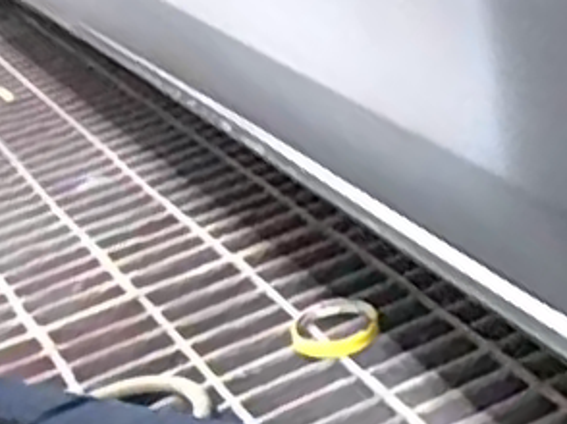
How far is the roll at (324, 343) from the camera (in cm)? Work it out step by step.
Edge pixels: (289, 328), (379, 328)
True span ≈ 8.4 cm
Span in the image = 379 − 289 = 90 px
Focal length ≈ 1190 px
Depth = focal length × true span ÷ span in the image = 1190 × 8.4 ÷ 90 = 111.1 cm
